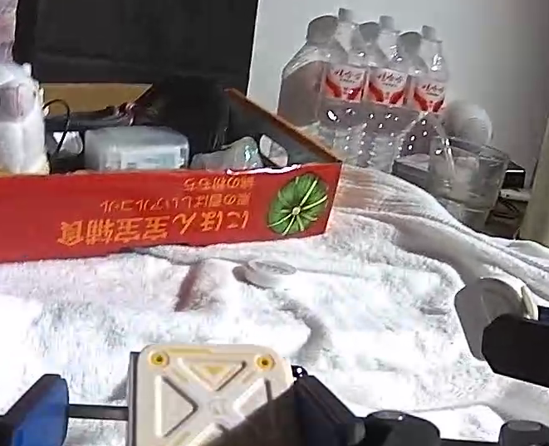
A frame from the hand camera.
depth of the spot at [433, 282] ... 475 millimeters
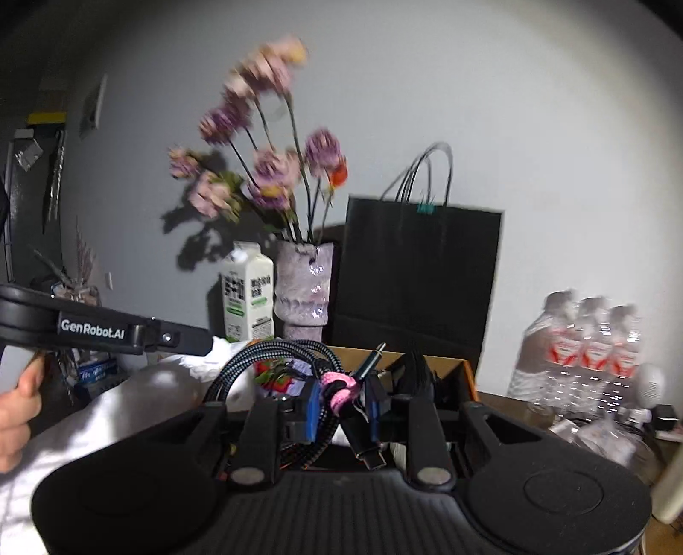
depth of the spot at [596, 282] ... 401 millimeters
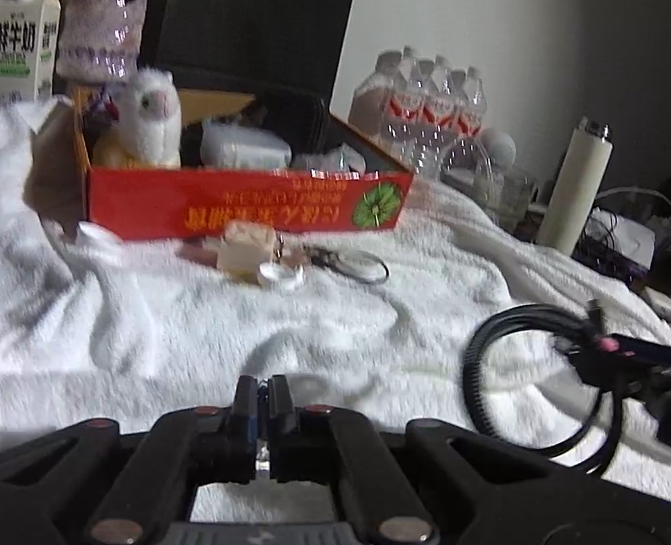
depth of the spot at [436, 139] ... 806 millimeters
